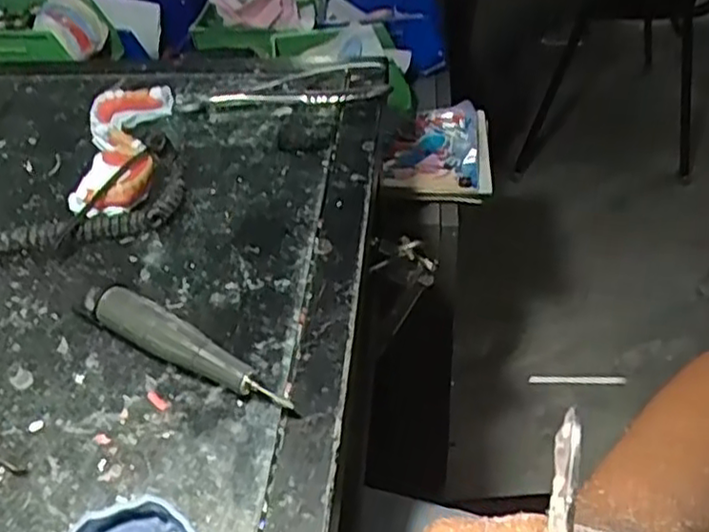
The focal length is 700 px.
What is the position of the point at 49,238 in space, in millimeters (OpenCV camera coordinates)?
(-216, -19, 498)

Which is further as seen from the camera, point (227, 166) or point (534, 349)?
point (534, 349)

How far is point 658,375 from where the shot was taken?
1.300 metres

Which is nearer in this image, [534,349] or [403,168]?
[403,168]

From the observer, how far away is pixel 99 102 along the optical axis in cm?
58.9

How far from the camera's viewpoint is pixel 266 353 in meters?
0.430

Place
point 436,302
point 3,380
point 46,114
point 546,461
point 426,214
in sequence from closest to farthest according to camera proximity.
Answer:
point 3,380, point 46,114, point 426,214, point 436,302, point 546,461

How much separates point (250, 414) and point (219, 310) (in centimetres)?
8.4

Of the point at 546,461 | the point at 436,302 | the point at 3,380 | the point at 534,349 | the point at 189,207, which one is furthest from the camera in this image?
the point at 534,349

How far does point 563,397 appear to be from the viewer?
127.1cm

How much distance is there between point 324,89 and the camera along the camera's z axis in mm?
630

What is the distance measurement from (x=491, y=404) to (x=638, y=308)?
0.388 m

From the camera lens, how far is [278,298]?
46.0cm

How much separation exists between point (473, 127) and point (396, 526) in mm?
447

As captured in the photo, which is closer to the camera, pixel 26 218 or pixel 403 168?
pixel 26 218

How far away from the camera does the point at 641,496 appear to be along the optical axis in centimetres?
25.7

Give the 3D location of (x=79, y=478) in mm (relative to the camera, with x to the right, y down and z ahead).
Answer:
(-147, 114, 377)

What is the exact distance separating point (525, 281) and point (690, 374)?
3.414 ft

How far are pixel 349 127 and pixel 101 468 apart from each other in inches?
13.37

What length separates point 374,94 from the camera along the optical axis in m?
0.611

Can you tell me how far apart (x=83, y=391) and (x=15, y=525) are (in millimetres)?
82

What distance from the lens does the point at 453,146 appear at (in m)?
0.786

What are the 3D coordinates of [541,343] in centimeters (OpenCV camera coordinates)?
(37.0, 15.3, 139.0)
